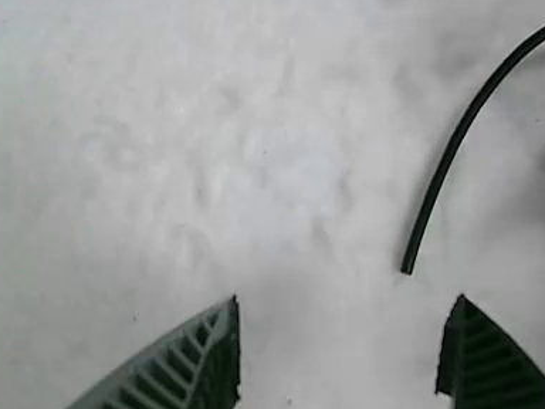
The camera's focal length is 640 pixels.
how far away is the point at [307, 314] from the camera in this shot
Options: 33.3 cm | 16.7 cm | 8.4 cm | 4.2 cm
16.7 cm
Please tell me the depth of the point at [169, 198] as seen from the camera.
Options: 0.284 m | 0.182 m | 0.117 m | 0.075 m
0.182 m
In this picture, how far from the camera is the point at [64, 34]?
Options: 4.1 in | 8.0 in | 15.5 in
8.0 in
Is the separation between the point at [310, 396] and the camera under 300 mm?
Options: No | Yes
Yes
